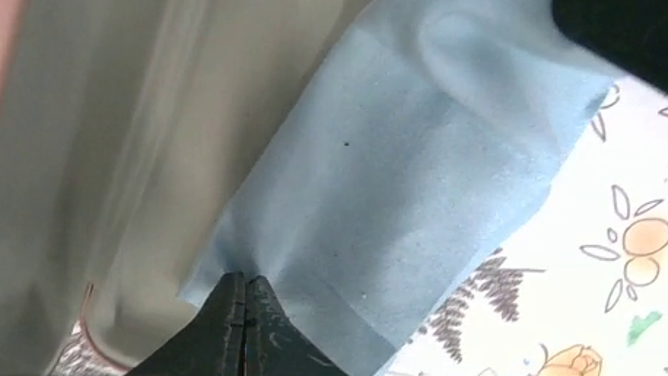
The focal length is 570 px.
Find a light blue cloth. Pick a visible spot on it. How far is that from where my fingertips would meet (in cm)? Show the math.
Where the fingertips would meet: pixel (244, 289), depth ≈ 14.9 cm
Light blue cloth: pixel (429, 136), depth ≈ 13.3 cm
Forward = object depth - fingertip depth = 13.3 - 14.9 = -1.6 cm
Right of the fingertips ≈ 4.4 cm
Down from the fingertips ≈ -3.8 cm
Straight-line distance = √(forward² + right² + down²) = √((-1.6)² + 4.4² + (-3.8)²) = 6.0 cm
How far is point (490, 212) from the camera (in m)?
0.139
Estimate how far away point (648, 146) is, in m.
0.146
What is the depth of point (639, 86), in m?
0.142
